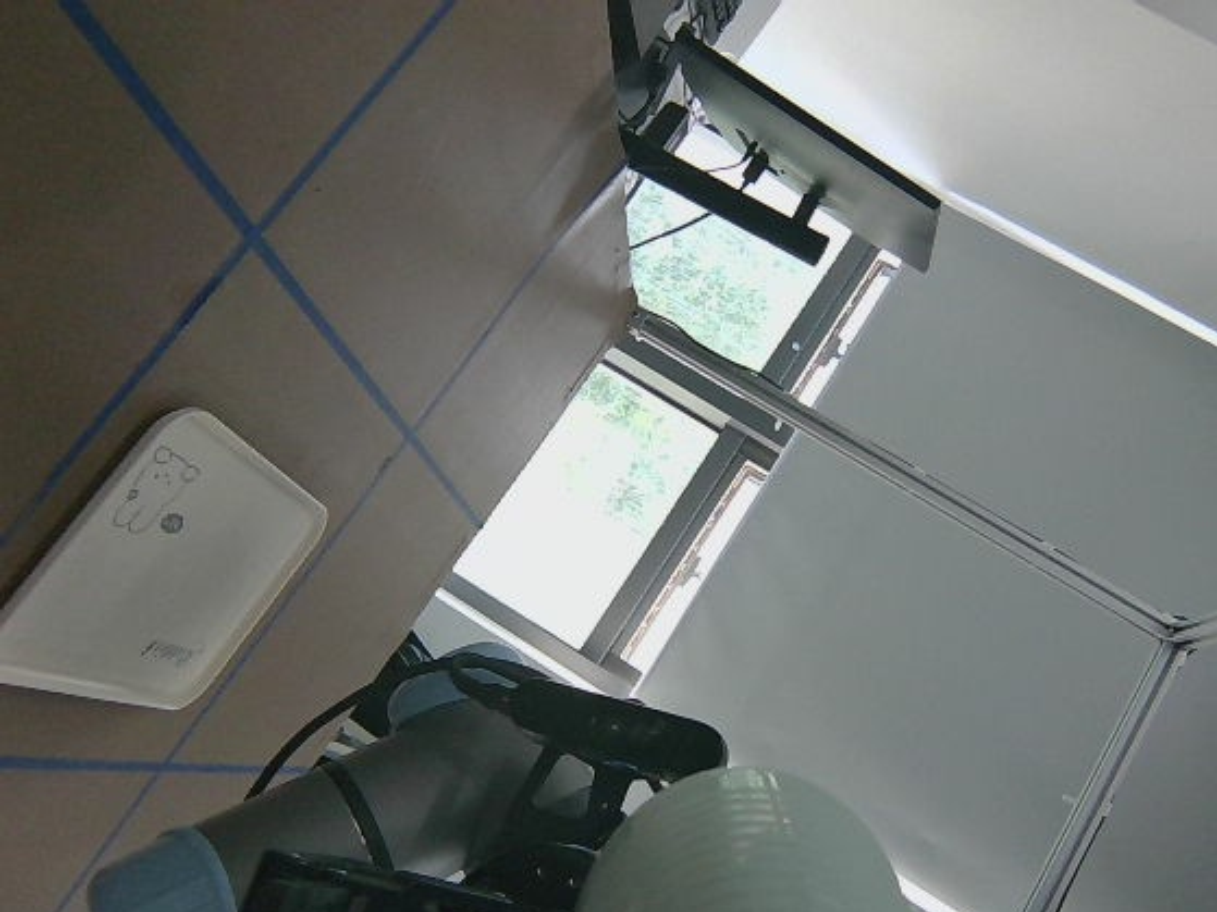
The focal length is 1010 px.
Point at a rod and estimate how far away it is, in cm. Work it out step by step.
Position in the image: (649, 327)
Edge pixels: (631, 317), (1170, 630)
Apparent size = sqrt((1170 - 631)**2 + (630 - 317)**2) = 623 px
True size ~ 90.5 cm
Depth = focal length * true size / apparent size = 1010 * 90.5 / 623 = 146.7 cm
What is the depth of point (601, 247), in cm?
124.5
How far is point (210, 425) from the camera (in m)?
0.727
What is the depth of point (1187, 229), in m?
2.603
